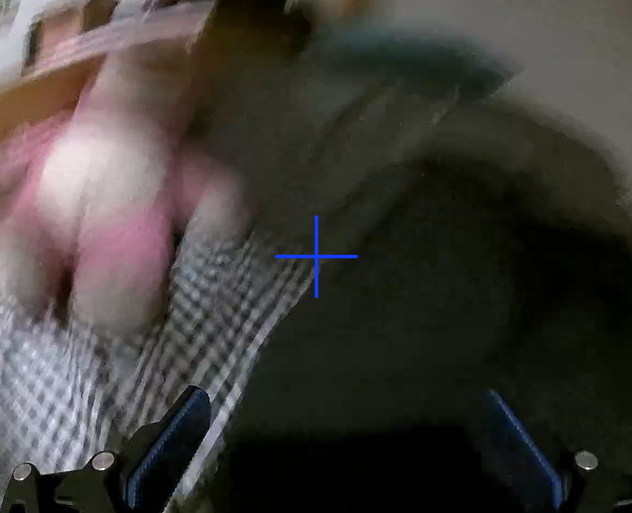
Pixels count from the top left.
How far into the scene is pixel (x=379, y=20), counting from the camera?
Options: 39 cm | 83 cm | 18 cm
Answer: 83 cm
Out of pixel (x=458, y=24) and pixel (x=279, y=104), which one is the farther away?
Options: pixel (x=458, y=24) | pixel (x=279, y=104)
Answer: pixel (x=458, y=24)
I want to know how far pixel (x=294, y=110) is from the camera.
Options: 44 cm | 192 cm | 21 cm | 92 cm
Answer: 44 cm
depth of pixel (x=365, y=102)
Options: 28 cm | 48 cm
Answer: 48 cm
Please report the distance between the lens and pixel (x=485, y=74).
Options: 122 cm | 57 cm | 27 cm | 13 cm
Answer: 57 cm
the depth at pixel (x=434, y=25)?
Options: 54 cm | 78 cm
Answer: 78 cm
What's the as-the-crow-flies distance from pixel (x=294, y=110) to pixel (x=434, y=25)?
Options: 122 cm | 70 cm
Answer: 70 cm
